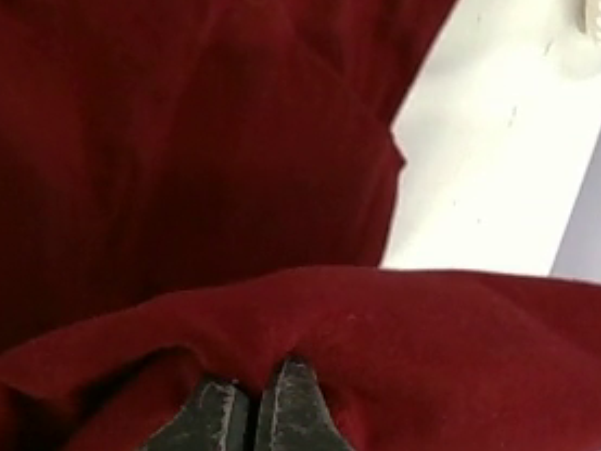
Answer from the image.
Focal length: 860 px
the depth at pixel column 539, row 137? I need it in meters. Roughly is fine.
0.56 m

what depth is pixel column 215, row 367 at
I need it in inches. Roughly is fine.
5 in

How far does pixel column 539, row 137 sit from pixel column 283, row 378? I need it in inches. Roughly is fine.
18 in

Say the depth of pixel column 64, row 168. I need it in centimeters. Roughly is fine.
22 cm

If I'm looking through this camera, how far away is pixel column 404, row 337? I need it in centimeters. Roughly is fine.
18 cm

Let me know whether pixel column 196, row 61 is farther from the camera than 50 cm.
no

